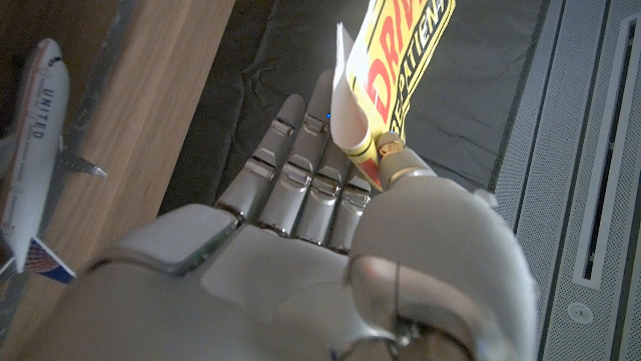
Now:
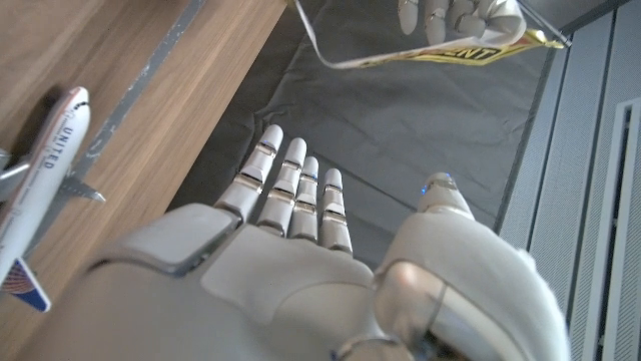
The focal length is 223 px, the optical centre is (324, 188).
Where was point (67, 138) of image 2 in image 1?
[50, 102]
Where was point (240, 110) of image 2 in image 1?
[226, 70]
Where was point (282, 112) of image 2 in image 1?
[272, 67]
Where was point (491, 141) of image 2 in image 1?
[492, 75]
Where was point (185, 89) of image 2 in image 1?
[164, 46]
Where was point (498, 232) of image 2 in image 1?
[499, 167]
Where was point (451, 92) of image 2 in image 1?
[449, 24]
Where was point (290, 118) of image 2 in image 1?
[281, 73]
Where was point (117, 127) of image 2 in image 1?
[100, 94]
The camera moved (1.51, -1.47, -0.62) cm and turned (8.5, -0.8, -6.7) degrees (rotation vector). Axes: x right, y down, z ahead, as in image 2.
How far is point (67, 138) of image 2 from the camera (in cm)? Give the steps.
Same point in image 1: (50, 102)
Lens distortion: small, but non-square pixels can throw off triangulation
Estimated depth ≈ 14.3 cm
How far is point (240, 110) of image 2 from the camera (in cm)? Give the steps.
Same point in image 1: (226, 70)
Lens distortion: small, but non-square pixels can throw off triangulation
Estimated depth ≈ 48.7 cm
